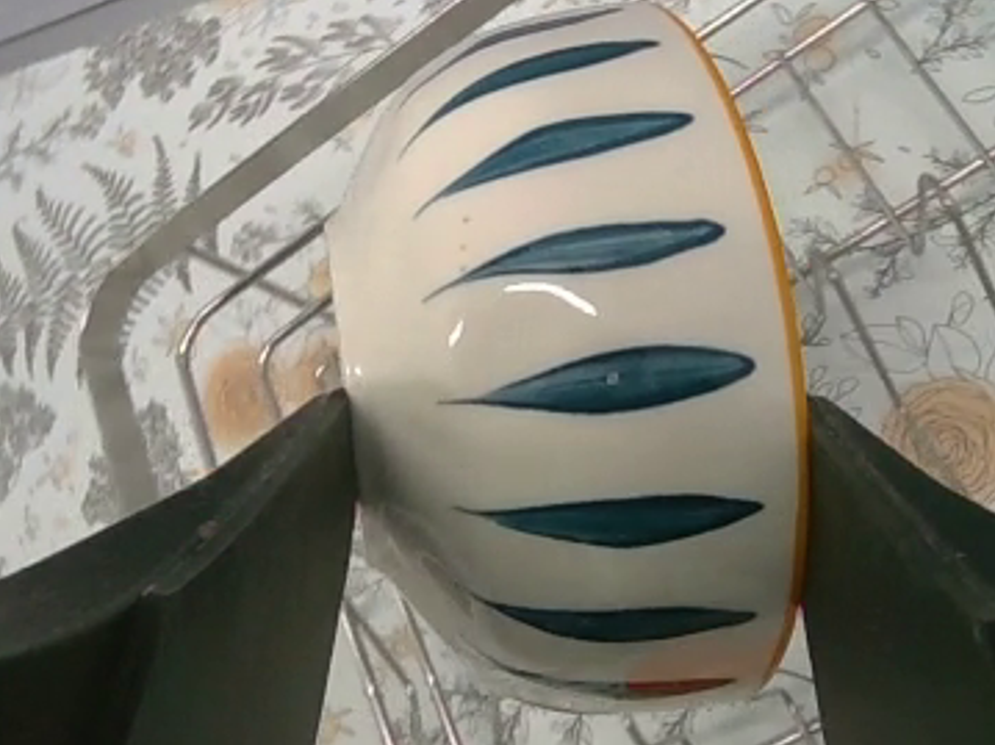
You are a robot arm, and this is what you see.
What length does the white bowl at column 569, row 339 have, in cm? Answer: I'd guess 9.4 cm.
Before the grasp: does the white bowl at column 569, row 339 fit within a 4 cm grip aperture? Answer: nope
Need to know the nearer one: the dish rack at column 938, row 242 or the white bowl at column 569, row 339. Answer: The white bowl is closer.
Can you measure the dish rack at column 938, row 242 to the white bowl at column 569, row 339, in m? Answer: Somewhere around 0.226 m.
